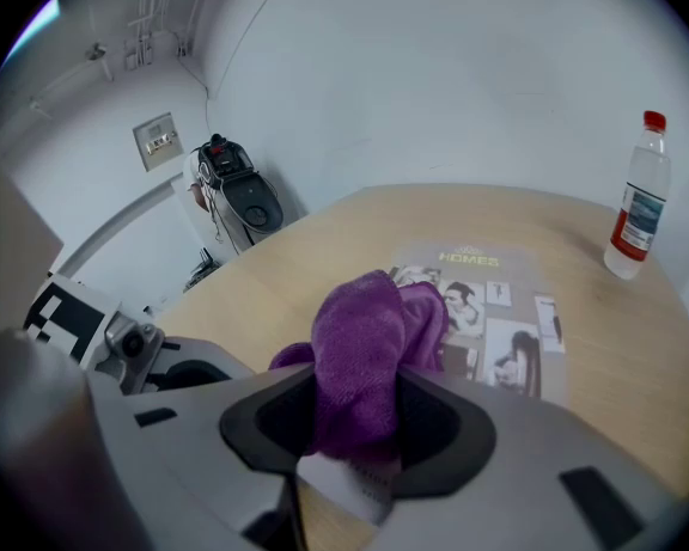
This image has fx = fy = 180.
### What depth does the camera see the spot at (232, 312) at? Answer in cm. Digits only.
28.7

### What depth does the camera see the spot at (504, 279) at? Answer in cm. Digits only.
13.4

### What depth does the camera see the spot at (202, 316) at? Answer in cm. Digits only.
31.0

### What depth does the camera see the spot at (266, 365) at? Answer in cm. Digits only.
18.3

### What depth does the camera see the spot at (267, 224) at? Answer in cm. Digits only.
118.4

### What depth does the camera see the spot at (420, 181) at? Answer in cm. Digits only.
68.1

